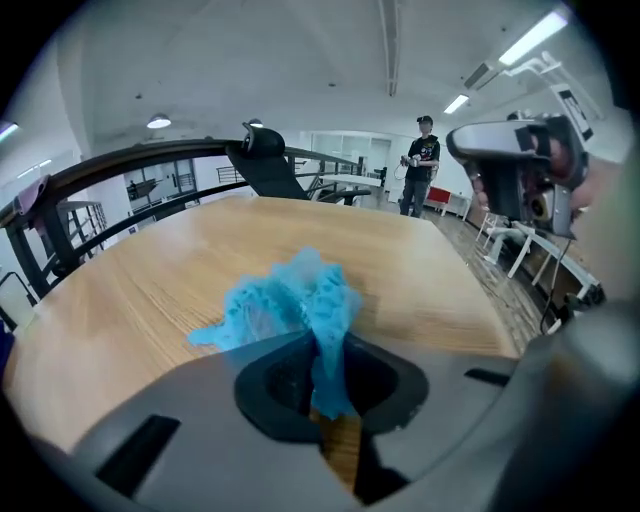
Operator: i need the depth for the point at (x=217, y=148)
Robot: 52.2cm.
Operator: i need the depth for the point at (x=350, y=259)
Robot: 22.2cm.
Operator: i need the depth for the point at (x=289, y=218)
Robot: 36.4cm.
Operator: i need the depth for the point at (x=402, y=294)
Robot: 16.4cm.
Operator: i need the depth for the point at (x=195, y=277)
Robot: 15.9cm.
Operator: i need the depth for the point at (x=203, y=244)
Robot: 23.3cm.
